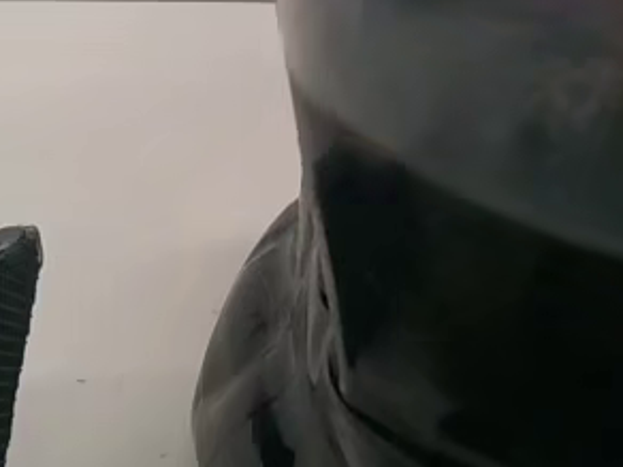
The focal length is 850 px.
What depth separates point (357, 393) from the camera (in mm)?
66

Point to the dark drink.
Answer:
[517, 301]

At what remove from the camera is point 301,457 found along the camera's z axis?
7.9 centimetres

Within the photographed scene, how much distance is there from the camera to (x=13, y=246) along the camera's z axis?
0.088m

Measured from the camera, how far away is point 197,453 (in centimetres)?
10.0

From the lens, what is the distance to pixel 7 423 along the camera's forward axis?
8.5 centimetres
